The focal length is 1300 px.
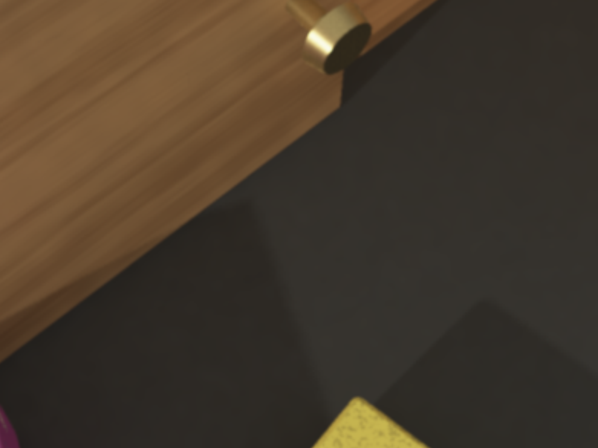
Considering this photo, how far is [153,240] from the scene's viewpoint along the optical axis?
21.15 inches

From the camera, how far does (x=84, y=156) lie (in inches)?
17.63

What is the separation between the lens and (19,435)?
0.507 m

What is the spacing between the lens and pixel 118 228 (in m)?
0.506

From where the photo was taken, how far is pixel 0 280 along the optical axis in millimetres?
469

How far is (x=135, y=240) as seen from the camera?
0.525m

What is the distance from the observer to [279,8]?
47.0 cm

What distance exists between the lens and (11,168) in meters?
0.420

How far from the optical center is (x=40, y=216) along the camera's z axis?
1.496 feet
